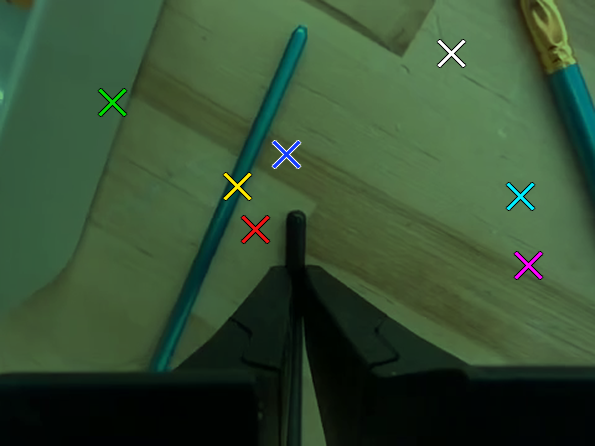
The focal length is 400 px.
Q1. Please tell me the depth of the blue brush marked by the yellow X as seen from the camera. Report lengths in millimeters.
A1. 107

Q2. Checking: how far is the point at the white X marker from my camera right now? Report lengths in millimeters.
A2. 108

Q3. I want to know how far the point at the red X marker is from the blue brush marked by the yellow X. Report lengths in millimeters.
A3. 13

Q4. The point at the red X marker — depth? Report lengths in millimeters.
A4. 109

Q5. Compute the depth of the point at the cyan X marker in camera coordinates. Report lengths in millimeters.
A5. 112

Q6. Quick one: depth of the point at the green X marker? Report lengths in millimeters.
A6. 101

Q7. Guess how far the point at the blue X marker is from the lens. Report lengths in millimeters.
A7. 108

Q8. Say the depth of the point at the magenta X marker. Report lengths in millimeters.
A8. 114

